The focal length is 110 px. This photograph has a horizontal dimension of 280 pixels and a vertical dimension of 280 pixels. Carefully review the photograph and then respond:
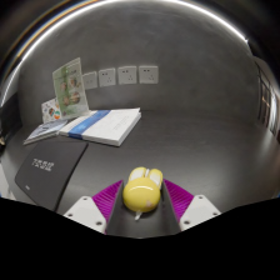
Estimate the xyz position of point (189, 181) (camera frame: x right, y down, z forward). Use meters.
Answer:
(0.102, 0.088, 0.199)

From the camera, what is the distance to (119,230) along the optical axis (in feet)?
0.400

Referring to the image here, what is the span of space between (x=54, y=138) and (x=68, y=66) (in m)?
0.356

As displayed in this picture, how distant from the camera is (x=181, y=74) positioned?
0.436 metres

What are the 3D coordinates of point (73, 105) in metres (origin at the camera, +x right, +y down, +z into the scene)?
(-0.351, -0.178, 0.474)

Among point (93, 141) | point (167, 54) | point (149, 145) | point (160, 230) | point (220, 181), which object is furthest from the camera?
point (167, 54)

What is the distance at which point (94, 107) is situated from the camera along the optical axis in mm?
555

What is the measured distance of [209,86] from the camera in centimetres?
44.5

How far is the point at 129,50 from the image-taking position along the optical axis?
1.268 ft

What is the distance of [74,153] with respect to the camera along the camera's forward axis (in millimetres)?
277

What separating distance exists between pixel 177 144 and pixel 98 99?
1.526ft

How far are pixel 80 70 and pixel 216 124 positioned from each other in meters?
0.697

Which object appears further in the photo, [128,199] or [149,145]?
[149,145]

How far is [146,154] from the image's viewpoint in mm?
279

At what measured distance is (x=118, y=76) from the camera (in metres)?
0.464

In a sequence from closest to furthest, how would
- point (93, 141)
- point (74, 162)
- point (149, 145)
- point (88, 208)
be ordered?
point (88, 208), point (74, 162), point (149, 145), point (93, 141)

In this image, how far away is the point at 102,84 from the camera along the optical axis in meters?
0.483

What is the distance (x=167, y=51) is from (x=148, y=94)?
25.1 cm

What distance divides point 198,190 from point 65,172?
0.301 metres

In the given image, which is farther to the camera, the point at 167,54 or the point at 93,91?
the point at 93,91

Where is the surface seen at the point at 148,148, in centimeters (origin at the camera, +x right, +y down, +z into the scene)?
(2.2, 2.3, 30.0)

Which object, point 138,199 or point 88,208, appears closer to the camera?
point 88,208

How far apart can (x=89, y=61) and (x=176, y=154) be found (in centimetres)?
59.0
